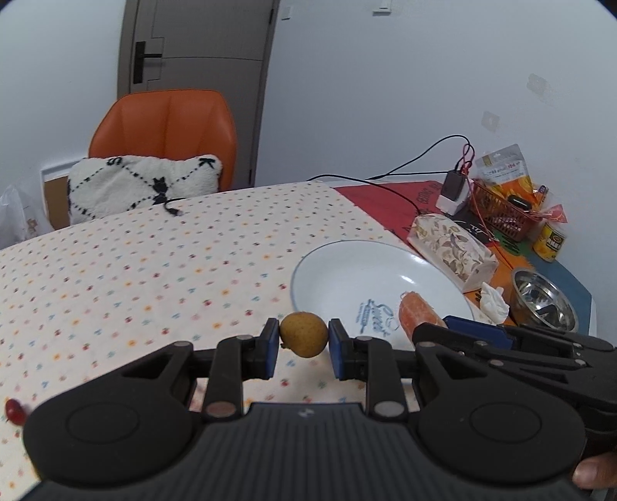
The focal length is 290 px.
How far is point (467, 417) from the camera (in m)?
0.05
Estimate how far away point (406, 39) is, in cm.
76.5
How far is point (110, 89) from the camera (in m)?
1.04
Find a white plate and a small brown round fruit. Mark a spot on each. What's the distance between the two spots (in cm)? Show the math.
White plate: pixel (356, 282), depth ≈ 34.5 cm
Small brown round fruit: pixel (303, 331), depth ≈ 13.9 cm
Offset in the image plane ≈ 6.3 cm
Depth offset = 34.5 - 13.9 = 20.6 cm
Straight-line distance = sqrt(offset in the image plane^2 + depth offset^2) = sqrt(6.3^2 + 20.6^2) = 21.5 cm
